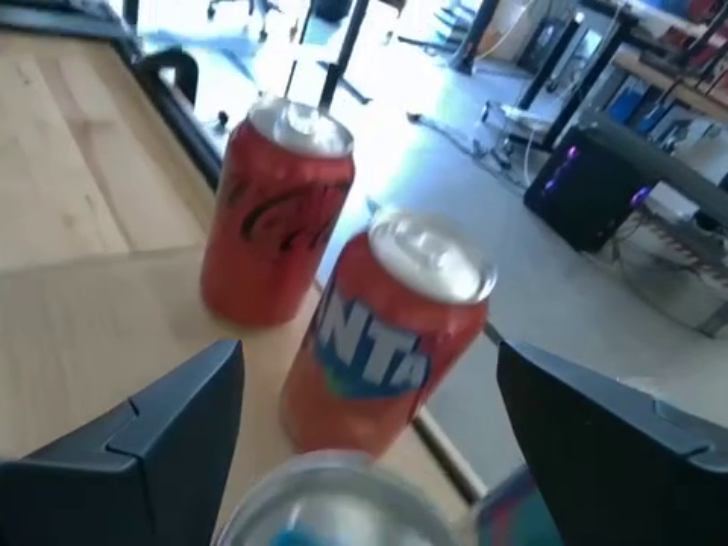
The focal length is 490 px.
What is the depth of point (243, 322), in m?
0.28
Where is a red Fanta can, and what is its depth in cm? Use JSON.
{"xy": [404, 308], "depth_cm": 17.7}
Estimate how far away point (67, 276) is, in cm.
28.1
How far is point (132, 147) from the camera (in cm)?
47.3
